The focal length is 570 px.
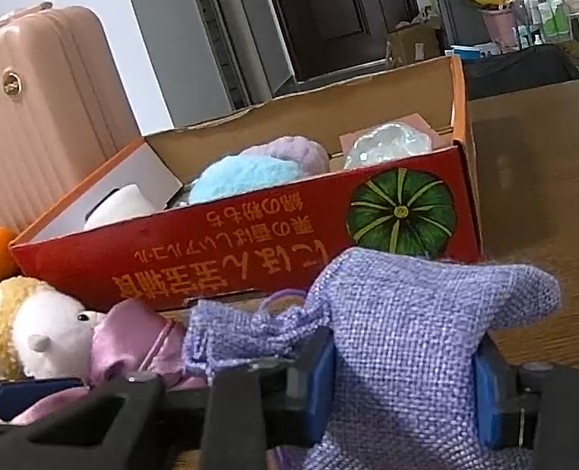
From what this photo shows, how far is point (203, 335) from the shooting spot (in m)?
0.14

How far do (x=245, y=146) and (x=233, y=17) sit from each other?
358.7 centimetres

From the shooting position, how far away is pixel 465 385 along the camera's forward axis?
0.11 metres

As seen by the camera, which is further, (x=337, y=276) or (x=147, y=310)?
(x=147, y=310)

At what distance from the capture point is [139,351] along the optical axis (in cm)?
24.1

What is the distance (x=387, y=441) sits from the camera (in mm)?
121

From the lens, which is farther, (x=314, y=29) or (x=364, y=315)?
(x=314, y=29)

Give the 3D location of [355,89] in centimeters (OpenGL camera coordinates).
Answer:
(5.7, 13.0, -49.1)

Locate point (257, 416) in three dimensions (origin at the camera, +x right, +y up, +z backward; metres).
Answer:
(-0.005, -0.027, -0.081)

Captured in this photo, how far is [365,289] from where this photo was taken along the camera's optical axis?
0.14 meters

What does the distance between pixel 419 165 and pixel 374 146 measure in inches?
3.24

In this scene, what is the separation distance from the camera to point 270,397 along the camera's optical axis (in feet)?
0.33

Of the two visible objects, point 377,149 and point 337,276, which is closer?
point 337,276

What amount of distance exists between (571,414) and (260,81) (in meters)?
4.08

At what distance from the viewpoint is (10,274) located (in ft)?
1.80

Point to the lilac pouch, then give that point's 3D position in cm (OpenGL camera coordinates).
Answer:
(407, 357), at (2.6, -2.7, -12.2)

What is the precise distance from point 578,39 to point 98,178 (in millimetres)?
1767

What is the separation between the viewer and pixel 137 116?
2.92 m
